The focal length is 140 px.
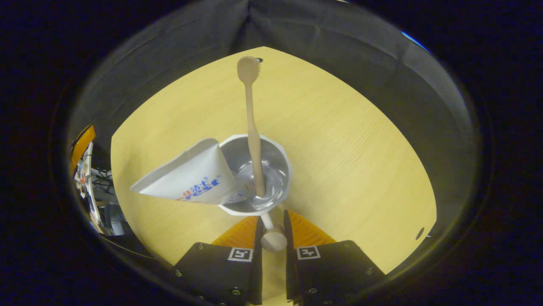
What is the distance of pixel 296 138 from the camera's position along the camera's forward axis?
0.862 ft

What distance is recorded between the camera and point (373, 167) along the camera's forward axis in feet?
0.806

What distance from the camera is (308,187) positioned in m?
0.229

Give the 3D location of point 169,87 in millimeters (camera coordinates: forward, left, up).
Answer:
(331, 385, 292)

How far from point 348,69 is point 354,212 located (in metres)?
0.470

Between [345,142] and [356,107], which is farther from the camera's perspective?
[356,107]

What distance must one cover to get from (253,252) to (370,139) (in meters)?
0.349

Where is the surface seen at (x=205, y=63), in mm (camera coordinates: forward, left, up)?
(528, 383, 604)

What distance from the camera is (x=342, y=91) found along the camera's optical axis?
332mm

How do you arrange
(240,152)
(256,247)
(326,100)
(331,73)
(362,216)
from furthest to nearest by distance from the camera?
(331,73) → (326,100) → (362,216) → (240,152) → (256,247)

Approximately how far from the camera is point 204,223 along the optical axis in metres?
0.198

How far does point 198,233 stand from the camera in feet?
0.620

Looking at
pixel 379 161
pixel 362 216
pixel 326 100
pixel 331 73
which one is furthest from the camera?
pixel 331 73

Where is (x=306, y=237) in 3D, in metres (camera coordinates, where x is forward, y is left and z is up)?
(0.085, -0.026, -0.071)

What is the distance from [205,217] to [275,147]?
201 mm

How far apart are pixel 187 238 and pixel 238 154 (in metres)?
0.230

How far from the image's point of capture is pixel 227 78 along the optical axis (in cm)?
33.1

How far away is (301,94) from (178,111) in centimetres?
33.5

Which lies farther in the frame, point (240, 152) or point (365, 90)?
point (365, 90)

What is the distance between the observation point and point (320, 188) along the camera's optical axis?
22.9 centimetres

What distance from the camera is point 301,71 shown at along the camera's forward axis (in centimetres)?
35.8

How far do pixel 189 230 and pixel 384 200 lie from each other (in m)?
0.417
